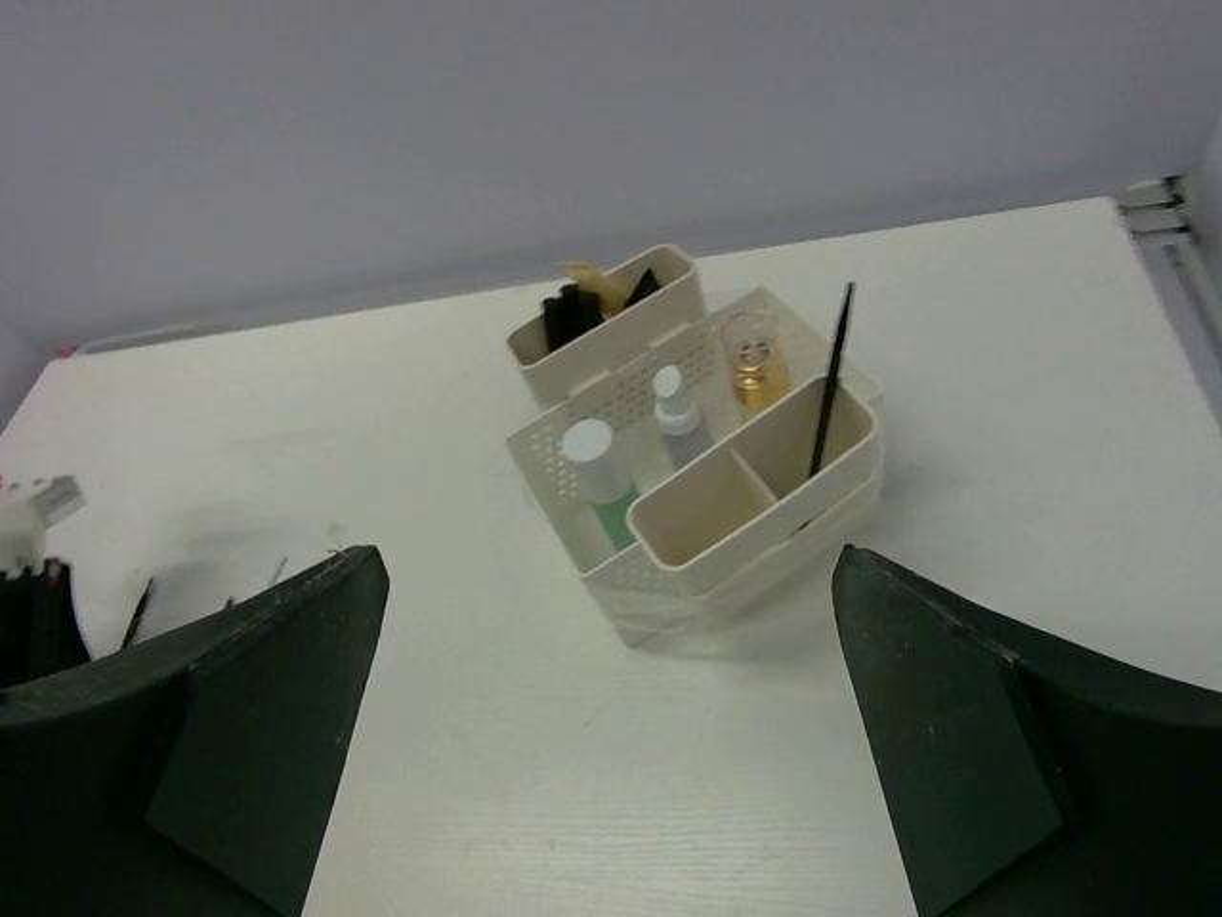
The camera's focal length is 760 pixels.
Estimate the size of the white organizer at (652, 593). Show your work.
True size: about 22.3 cm
Opposite edges: (569, 554), (854, 365)
Apparent size = sqrt((854 - 569)^2 + (554 - 365)^2) = 342 px
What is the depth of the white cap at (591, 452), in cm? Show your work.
True size: about 5.1 cm
Opposite edges: (577, 423), (616, 500)
Apparent size = sqrt((616 - 577)^2 + (500 - 423)^2) = 86 px
Depth = focal length * true size / apparent size = 760 * 5.1 / 86 = 45.1 cm
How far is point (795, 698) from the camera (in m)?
0.429
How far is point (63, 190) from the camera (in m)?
0.703
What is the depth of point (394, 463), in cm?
62.4
